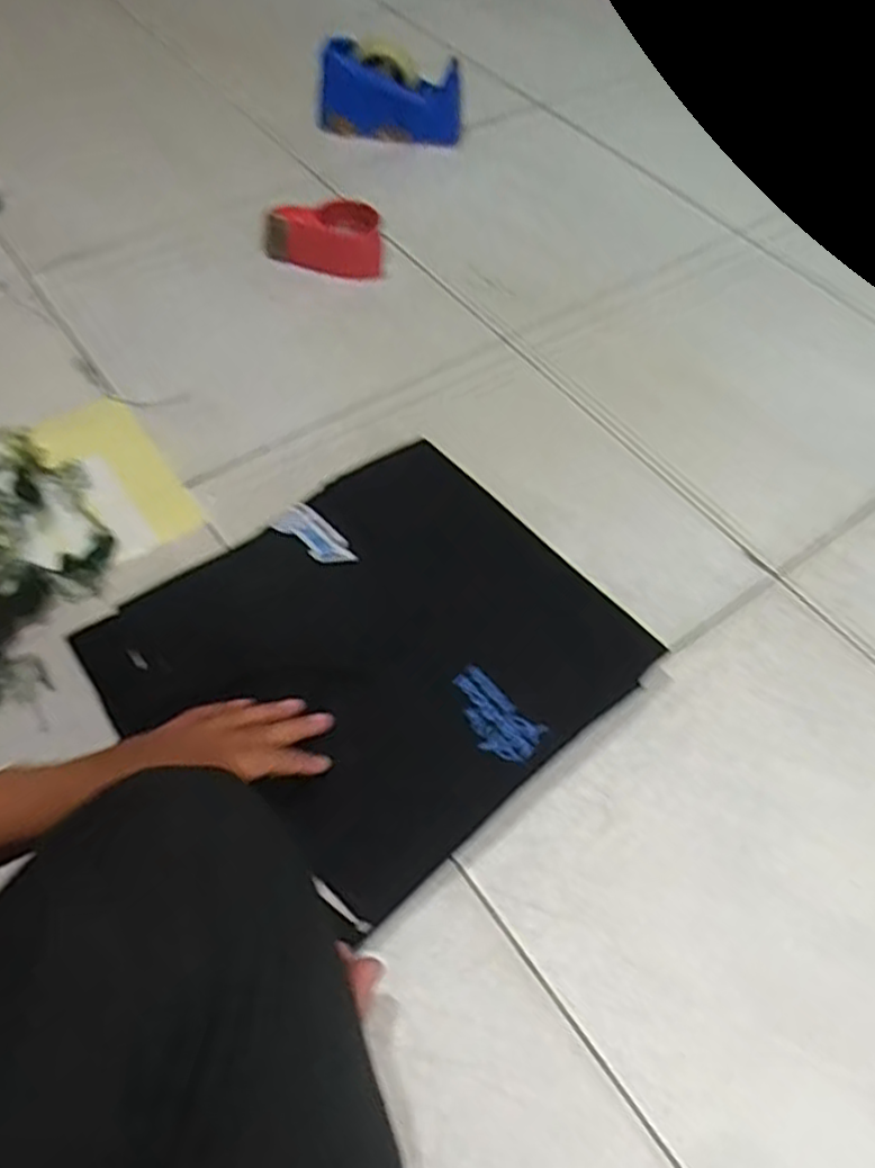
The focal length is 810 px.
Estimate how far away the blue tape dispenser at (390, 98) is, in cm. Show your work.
Edge pixels: (319, 83), (462, 100)
Physical span ≈ 19.6 cm
Span in pixels = √((462 - 319)² + (100 - 83)²) = 144 px
Depth = focal length × physical span / span in pixels = 810 × 19.6 / 144 = 110.3 cm
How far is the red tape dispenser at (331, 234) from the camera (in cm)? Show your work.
Edge pixels: (263, 232), (383, 243)
Physical span ≈ 14.0 cm
Span in pixels = √((383 - 263)² + (243 - 232)²) = 121 px
Depth = focal length × physical span / span in pixels = 810 × 14.0 / 121 = 93.7 cm
